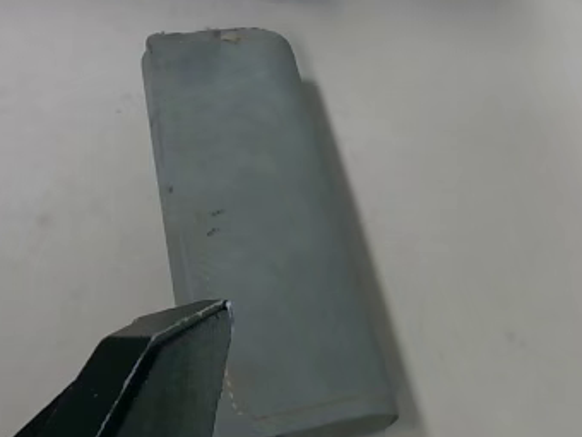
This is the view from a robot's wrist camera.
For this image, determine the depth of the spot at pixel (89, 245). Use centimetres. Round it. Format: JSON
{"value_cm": 25}

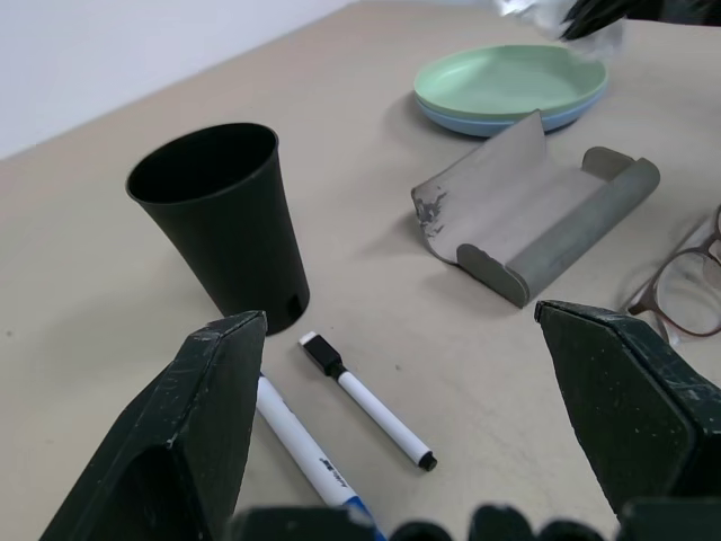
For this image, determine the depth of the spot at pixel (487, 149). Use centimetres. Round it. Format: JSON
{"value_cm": 33}

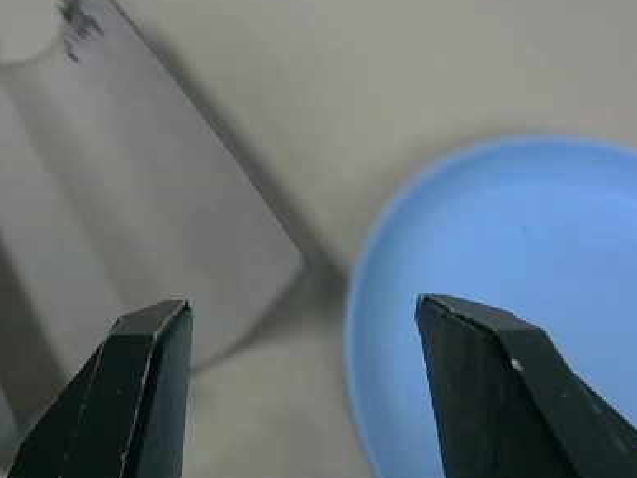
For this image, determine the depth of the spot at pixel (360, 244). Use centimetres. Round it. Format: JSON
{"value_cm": 26}

